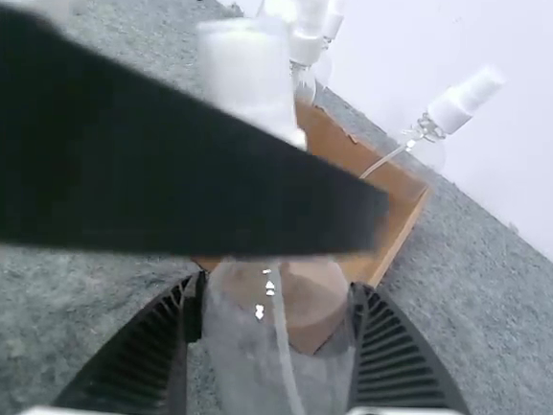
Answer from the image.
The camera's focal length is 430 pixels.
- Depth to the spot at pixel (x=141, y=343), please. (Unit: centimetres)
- 9.6 cm
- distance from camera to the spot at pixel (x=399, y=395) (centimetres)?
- 8.4 cm
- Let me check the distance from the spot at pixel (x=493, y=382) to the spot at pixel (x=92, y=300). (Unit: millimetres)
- 248 mm
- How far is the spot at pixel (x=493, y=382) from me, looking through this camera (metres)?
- 0.280 m
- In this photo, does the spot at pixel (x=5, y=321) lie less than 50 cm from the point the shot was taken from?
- Yep
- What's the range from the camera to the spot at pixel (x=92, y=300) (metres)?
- 0.217 m
